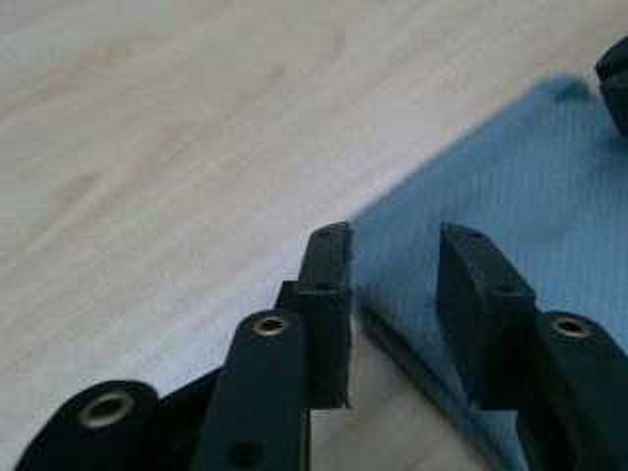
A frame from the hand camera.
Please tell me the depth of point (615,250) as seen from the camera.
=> Maybe 10.6 centimeters.
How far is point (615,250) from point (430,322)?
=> My estimate is 5.6 centimeters.
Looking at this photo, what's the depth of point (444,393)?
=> It's about 10.6 centimeters away.
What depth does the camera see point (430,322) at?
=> It's 9.7 centimeters away.
